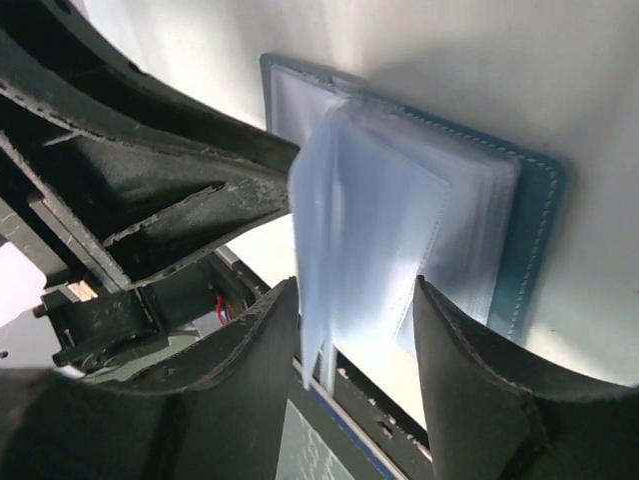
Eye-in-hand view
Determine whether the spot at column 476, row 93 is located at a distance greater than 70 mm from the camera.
yes

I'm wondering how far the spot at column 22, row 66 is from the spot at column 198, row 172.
59 mm

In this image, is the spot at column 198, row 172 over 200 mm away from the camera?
no

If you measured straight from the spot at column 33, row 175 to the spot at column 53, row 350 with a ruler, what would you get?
283 mm

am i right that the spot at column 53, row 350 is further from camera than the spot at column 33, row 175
yes

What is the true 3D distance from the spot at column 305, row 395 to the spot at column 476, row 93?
309 mm

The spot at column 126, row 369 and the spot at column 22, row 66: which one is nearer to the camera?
the spot at column 22, row 66

